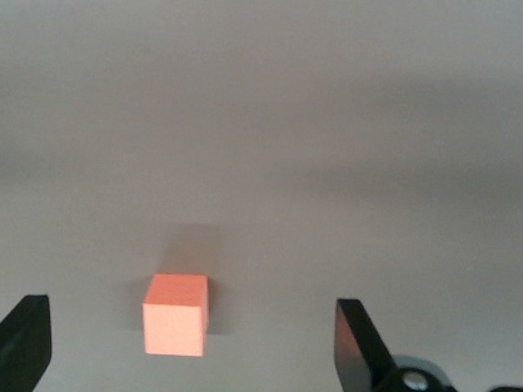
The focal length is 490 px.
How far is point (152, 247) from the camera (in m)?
0.547
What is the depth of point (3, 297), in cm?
57.9
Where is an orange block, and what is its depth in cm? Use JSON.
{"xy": [174, 304], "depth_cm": 50.6}
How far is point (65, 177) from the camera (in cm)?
52.8
